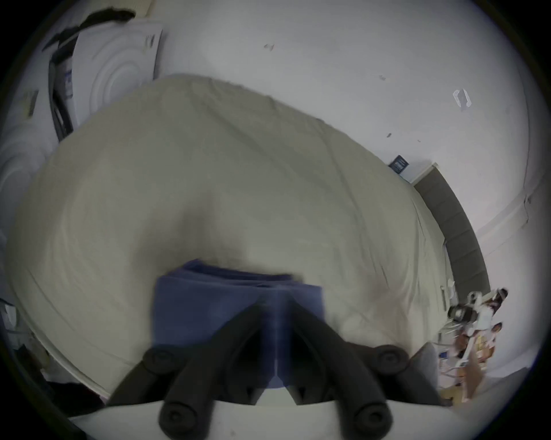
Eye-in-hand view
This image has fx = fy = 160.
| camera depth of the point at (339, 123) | 89 centimetres. |
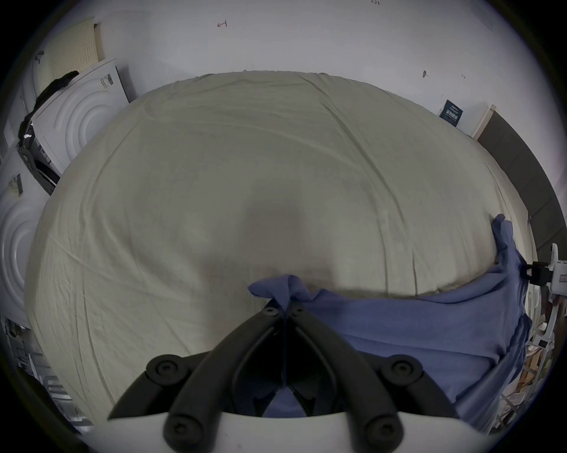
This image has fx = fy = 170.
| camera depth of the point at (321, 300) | 12 centimetres. |
